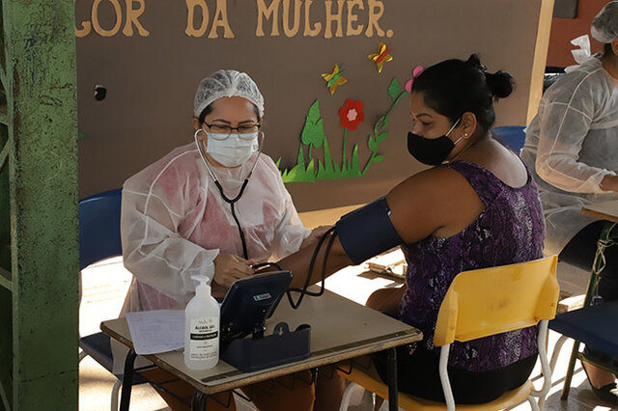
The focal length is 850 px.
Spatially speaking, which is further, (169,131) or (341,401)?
(169,131)

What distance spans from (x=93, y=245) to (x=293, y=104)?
2534 mm

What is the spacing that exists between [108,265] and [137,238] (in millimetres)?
2515

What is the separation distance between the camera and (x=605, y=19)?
3.86m

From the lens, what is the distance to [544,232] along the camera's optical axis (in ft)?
8.19

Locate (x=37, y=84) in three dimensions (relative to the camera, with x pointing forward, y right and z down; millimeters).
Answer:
(1845, -591, -263)

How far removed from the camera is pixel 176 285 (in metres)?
2.62

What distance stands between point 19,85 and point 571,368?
2.65 m

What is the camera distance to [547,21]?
6.46 metres

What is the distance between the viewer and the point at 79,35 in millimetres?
4172

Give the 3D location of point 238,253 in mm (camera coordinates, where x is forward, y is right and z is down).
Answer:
(2771, -229, 156)

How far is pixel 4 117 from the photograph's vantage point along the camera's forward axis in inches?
75.5

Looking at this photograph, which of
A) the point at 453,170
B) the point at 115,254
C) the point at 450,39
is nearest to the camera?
the point at 453,170

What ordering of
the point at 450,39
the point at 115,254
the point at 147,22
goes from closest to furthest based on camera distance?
the point at 115,254, the point at 147,22, the point at 450,39

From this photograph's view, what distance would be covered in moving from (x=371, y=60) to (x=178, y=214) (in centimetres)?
304

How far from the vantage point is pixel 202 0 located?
14.9 feet

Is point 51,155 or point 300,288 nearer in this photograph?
point 51,155

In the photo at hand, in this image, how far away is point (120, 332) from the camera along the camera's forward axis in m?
2.16

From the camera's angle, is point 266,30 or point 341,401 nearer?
point 341,401

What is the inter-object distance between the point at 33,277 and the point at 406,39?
405cm

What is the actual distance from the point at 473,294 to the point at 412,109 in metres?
0.61

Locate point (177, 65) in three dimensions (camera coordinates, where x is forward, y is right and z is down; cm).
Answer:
(458, -71, -76)

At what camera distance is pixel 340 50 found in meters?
5.27
